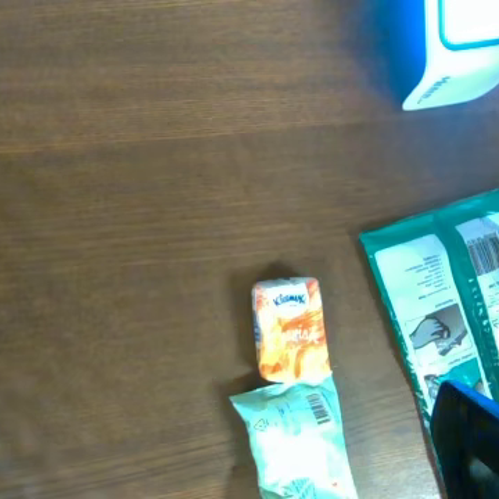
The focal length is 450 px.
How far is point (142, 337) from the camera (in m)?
0.357
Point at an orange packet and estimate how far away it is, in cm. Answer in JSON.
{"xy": [287, 304], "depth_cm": 34.7}
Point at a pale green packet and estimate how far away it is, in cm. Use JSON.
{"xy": [290, 413], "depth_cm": 33.5}
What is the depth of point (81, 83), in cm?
37.2
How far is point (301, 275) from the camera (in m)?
0.380
